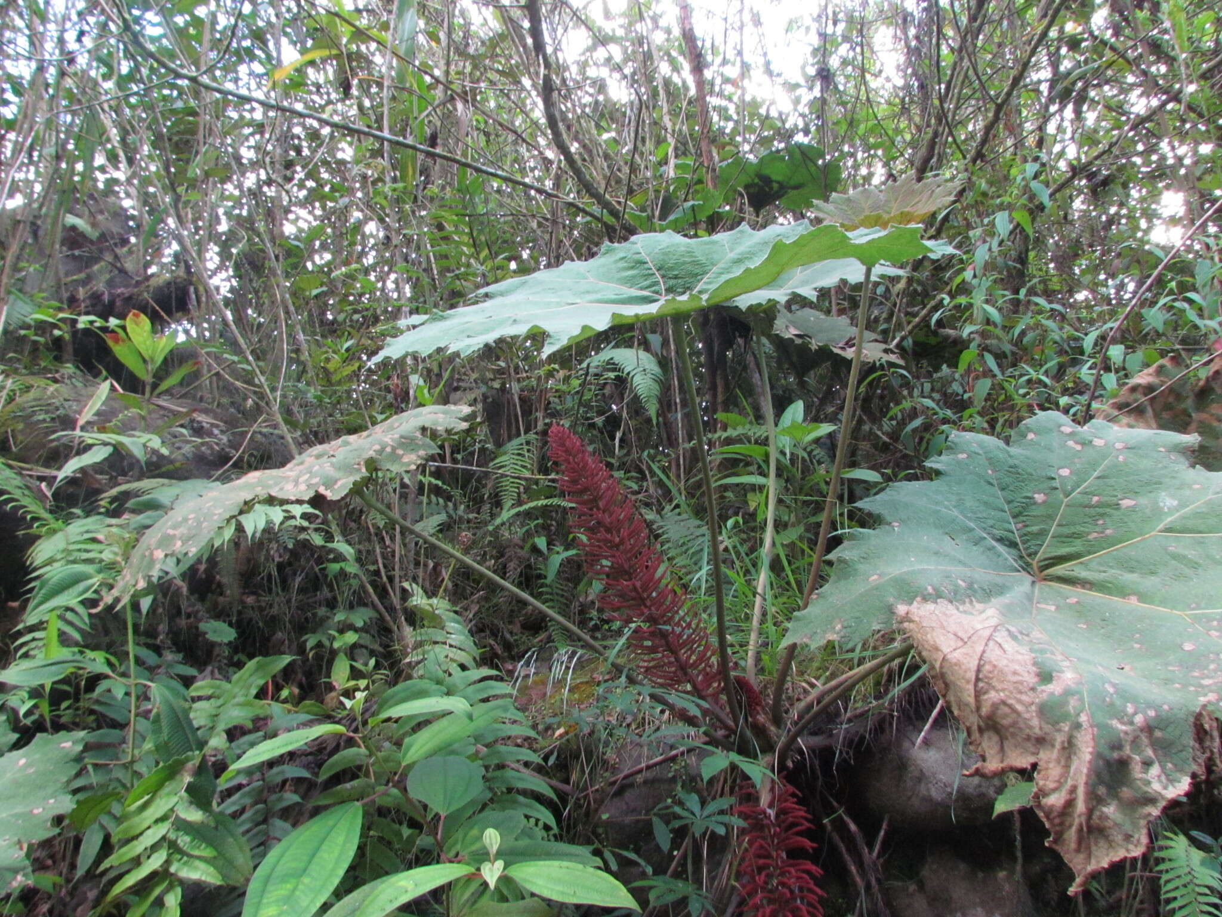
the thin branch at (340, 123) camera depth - 174.7 centimeters
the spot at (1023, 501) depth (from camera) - 115.0 centimeters
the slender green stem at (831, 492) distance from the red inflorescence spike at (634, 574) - 34.9 centimeters
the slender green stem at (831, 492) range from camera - 122.2 centimeters
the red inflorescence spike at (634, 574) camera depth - 118.1 centimeters
